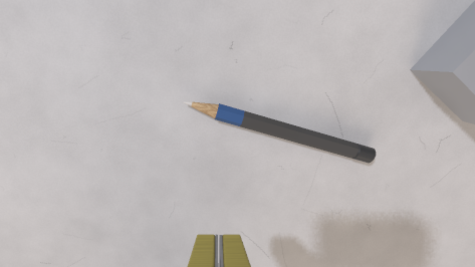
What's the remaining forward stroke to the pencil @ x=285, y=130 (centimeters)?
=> Around 7.8 centimeters
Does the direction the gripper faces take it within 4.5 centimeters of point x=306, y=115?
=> No
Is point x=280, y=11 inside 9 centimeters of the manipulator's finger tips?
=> No
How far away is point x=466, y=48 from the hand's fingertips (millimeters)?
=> Around 157 millimeters
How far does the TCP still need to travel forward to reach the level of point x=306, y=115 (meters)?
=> Around 0.087 meters
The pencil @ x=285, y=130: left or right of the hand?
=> Right
